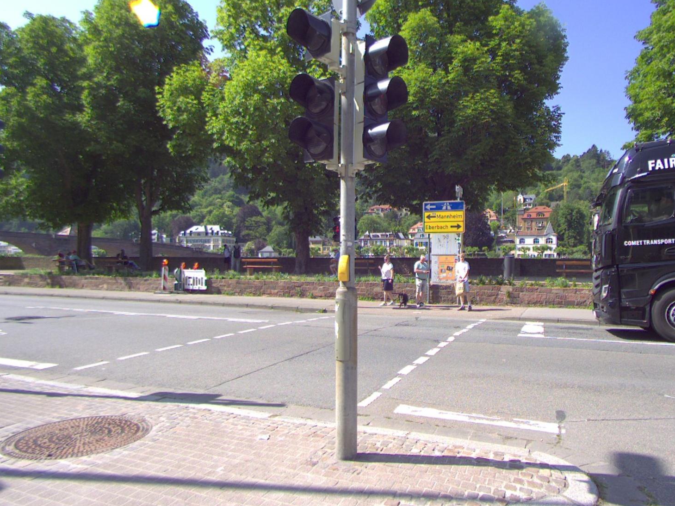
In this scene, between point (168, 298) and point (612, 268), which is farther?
point (168, 298)

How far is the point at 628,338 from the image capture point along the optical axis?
8.12m

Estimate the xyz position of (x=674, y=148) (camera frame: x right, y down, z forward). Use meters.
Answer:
(6.60, -1.97, 8.43)

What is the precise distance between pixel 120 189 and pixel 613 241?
104 ft

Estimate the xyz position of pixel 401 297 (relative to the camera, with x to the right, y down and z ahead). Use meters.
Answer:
(2.18, 1.44, 15.22)

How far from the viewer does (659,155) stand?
337 inches

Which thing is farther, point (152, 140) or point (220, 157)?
point (152, 140)

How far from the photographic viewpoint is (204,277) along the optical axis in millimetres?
20834

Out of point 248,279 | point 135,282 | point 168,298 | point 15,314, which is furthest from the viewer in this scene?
point 135,282

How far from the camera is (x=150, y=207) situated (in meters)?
30.6

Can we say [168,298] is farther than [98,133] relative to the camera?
No

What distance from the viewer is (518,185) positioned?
18.9 meters

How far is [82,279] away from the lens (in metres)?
24.3

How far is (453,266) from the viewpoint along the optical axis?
14.7 meters

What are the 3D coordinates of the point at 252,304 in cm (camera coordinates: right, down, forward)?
(-289, 171, 1590)

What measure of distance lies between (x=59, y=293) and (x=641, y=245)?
21.3 metres

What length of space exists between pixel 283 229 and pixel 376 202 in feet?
18.4

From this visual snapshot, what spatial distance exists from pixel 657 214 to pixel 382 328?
235 inches

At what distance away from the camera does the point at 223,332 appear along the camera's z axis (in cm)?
912

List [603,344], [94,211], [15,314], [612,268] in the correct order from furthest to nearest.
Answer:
1. [94,211]
2. [15,314]
3. [612,268]
4. [603,344]

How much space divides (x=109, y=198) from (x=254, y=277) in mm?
18821

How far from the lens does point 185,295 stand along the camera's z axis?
1805 cm

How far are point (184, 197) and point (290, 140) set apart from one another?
2987 cm
